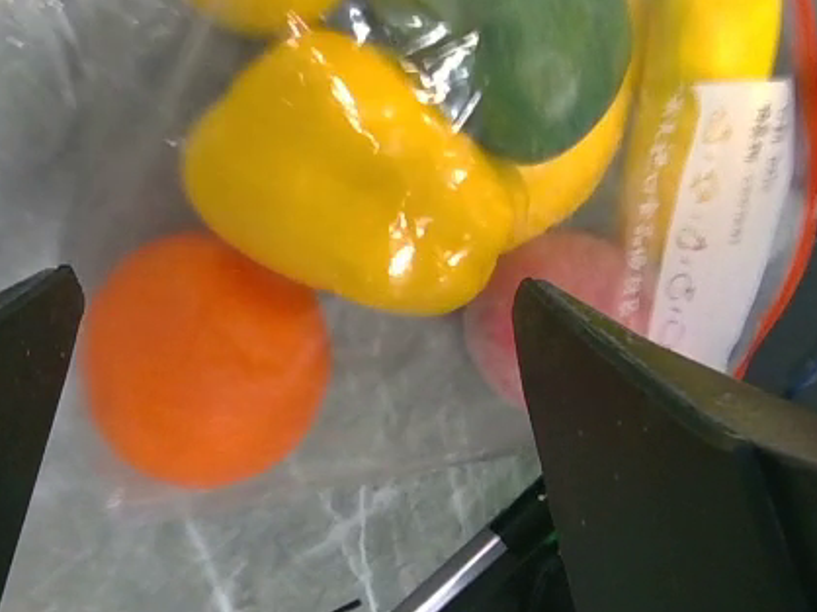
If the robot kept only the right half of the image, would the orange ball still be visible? no
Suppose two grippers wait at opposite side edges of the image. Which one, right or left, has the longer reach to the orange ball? right
